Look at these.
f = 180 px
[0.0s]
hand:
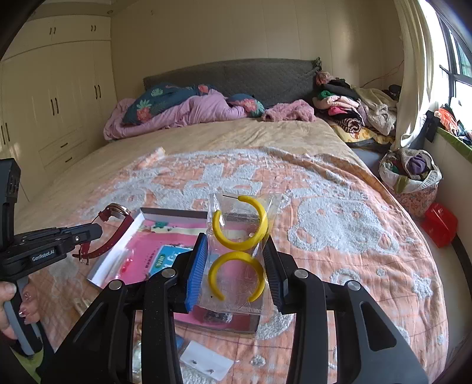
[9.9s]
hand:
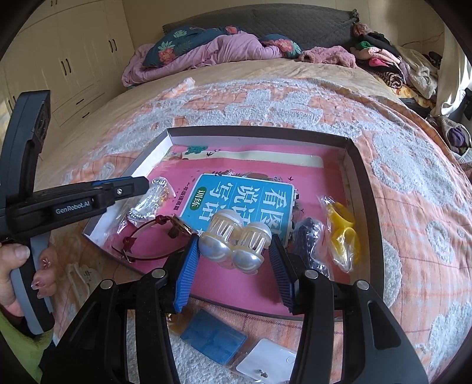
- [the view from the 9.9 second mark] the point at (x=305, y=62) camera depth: 88.7 centimeters.
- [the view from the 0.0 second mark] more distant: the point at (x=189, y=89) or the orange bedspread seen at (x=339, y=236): The point at (x=189, y=89).
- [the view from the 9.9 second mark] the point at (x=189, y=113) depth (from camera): 42.2 centimeters.
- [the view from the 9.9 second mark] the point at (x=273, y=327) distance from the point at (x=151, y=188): 20.2 centimeters.
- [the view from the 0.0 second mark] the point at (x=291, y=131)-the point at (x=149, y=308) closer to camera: The point at (x=149, y=308).
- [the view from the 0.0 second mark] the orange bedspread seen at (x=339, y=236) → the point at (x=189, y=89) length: 172.2 centimeters.
